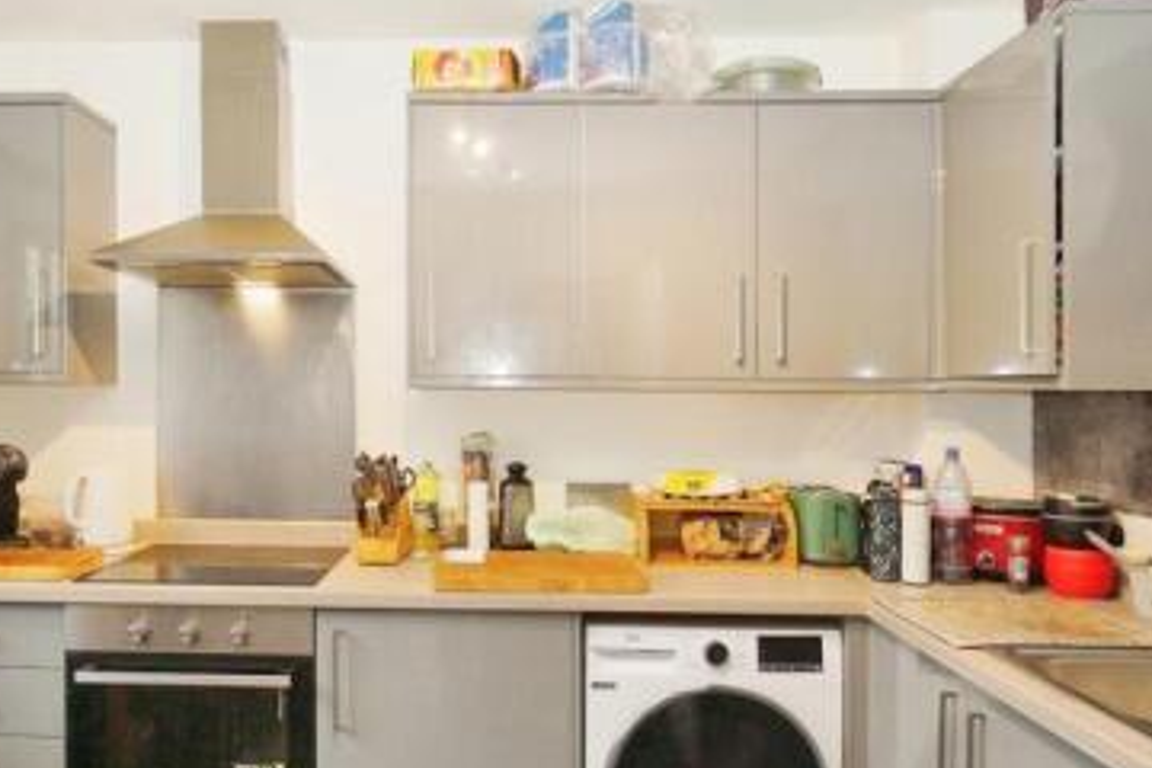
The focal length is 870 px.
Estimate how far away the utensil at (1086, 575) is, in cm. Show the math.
Edges: (1042, 572), (1120, 572)
Real span ≈ 18.1 cm
Span in pixels = 1120 − 1042 = 78 px
Depth = focal length × real span ÷ span in pixels = 870 × 18.1 ÷ 78 = 201.9 cm
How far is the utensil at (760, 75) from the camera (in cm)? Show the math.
Edges: (712, 75), (822, 75)
Real span ≈ 30.2 cm
Span in pixels = 822 − 712 = 110 px
Depth = focal length × real span ÷ span in pixels = 870 × 30.2 ÷ 110 = 238.9 cm
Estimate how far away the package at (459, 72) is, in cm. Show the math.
Edges: (409, 69), (522, 68)
Real span ≈ 31.0 cm
Span in pixels = √((522 − 409)² + (69 − 68)²) = 113 px
Depth = focal length × real span ÷ span in pixels = 870 × 31.0 ÷ 113 = 238.7 cm
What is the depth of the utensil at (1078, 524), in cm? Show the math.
Edges: (1042, 520), (1120, 522)
Real span ≈ 17.9 cm
Span in pixels = √((1120 − 1042)² + (522 − 520)²) = 78 px
Depth = focal length × real span ÷ span in pixels = 870 × 17.9 ÷ 78 = 199.7 cm
